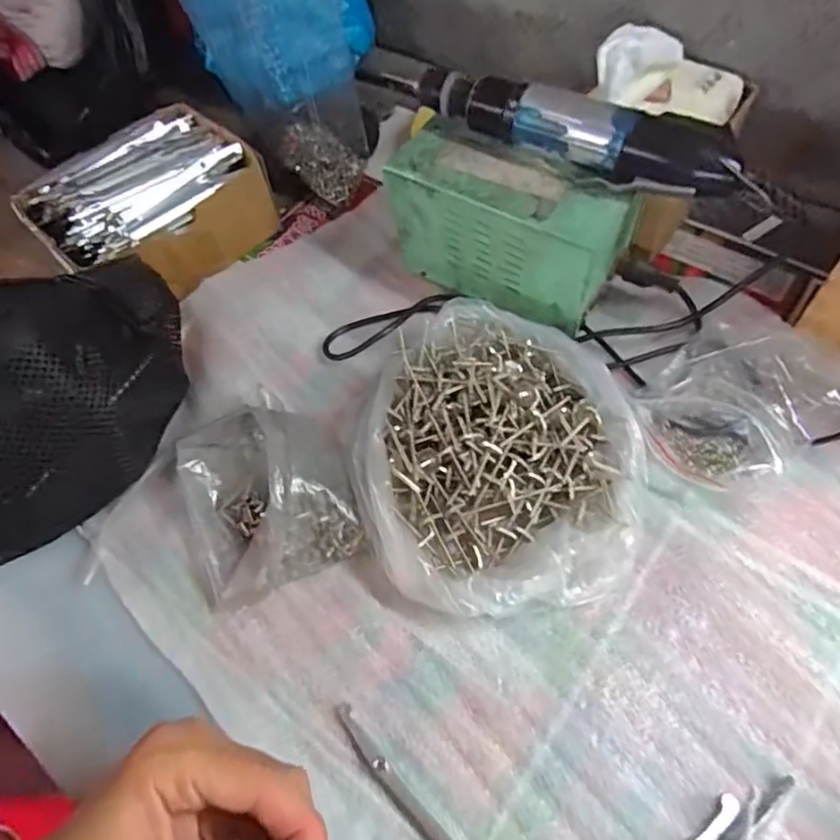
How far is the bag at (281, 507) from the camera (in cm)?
37.8
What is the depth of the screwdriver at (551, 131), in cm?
39.2
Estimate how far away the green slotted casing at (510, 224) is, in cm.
43.7
